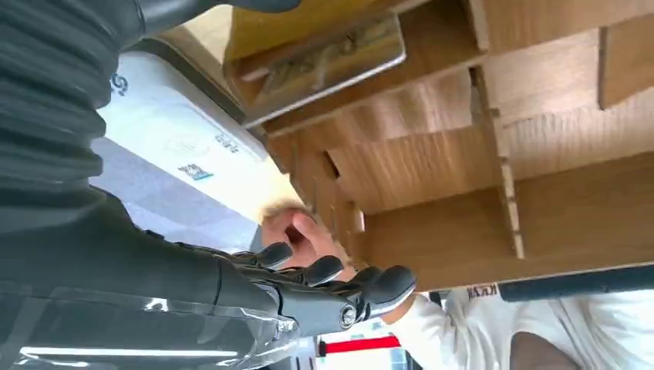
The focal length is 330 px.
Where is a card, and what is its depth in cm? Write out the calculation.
Position in the image: (324, 56)
Endpoints: (255, 99), (402, 32)
Size in pixels = sqrt((402 - 255)**2 + (99 - 32)**2) = 162 px
Physical size ~ 5.5 cm
Distance from the camera = focal length * physical size / size in pixels = 330 * 5.5 / 162 = 11.2 cm
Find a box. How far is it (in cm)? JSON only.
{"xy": [478, 193], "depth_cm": 22.2}
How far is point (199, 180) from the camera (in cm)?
29.8
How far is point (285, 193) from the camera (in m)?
0.398
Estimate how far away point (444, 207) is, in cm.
22.9
